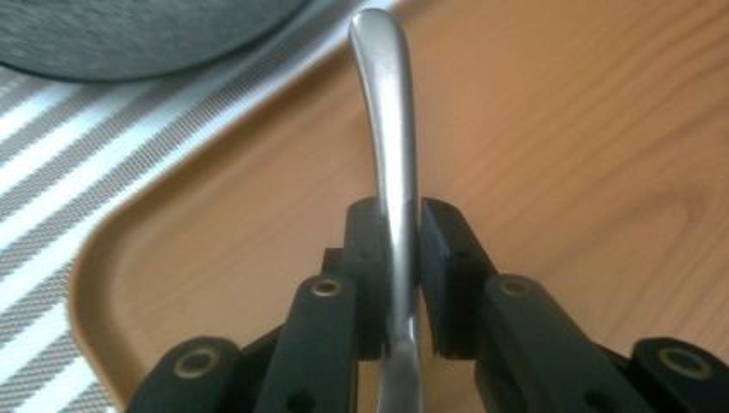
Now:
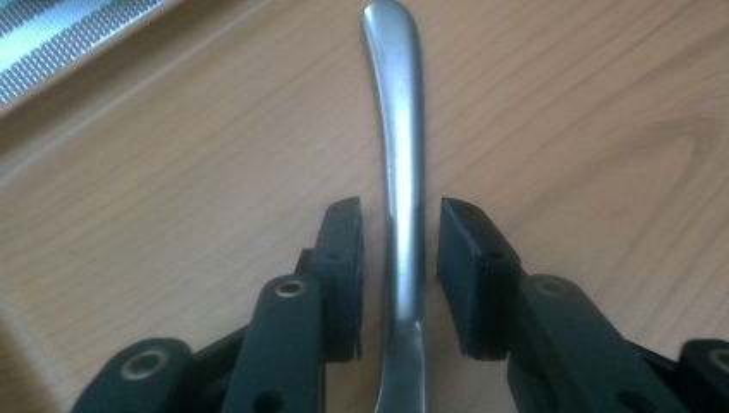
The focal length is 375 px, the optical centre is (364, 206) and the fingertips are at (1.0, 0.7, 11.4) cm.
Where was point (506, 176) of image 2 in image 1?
[529, 238]
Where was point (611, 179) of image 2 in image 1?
[617, 240]
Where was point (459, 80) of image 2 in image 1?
[487, 158]
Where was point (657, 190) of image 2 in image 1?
[657, 248]
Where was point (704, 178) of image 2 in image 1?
[697, 238]
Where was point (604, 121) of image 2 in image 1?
[609, 190]
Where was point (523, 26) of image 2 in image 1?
[538, 110]
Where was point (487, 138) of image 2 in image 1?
[511, 206]
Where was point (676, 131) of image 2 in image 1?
[672, 198]
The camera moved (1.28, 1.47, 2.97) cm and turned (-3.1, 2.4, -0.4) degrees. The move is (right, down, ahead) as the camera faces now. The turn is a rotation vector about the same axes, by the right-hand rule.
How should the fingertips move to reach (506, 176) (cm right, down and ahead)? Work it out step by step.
Same point in image 1: (529, 238)
Lens distortion: small
Corrected for the turn = (529, 238) rotated by (3.1, -2.4, 0.4) degrees = (510, 218)
Disparity in y = 218 − 176 = 42 px
Pixels from centre = 218 − 206 = 12 px
Depth = (focal length × move down − pixels from centre × move ahead) ÷ disparity = (375 × 1.47 − 12 × 2.97) ÷ 42 = (551.25 − 35.64) ÷ 42 = 515.61 ÷ 42 = 12.3 cm
Right of the camera = (x − centre x) × depth ÷ focal length = (506 − 364) × 12.3 ÷ 375 = 4.7 cm
Down from the camera = (y − centre y) × depth ÷ focal length = (176 − 206) × 12.3 ÷ 375 = -1.0 cm
Offset = (right, down, depth) − fingertips = (4.7, -1.0, 12.3) − (1.0, 0.7, 11.4) = (3.7, -1.7, 0.9) cm
Would closing now pinch that exact spot? maybe
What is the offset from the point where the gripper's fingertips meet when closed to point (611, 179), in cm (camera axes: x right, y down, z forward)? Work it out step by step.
Same point in image 1: (617, 240)
Lens distortion: small
Corrected for the turn = (617, 240) rotated by (3.1, -2.4, 0.4) degrees = (594, 221)
Disparity in y = 221 − 179 = 42 px
Pixels from centre = 221 − 206 = 15 px
Depth = (focal length × move down − pixels from centre × move ahead) ÷ disparity = (375 × 1.47 − 15 × 2.97) ÷ 42 = (551.25 − 44.55) ÷ 42 = 506.7 ÷ 42 = 12.1 cm
Right of the camera = (x − centre x) × depth ÷ focal length = (611 − 364) × 12.1 ÷ 375 = 8.0 cm
Down from the camera = (y − centre y) × depth ÷ focal length = (179 − 206) × 12.1 ÷ 375 = -0.9 cm
Offset = (right, down, depth) − fingertips = (8.0, -0.9, 12.1) − (1.0, 0.7, 11.4) = (7.0, -1.6, 0.7) cm
Would closing now pinch that exact spot? no
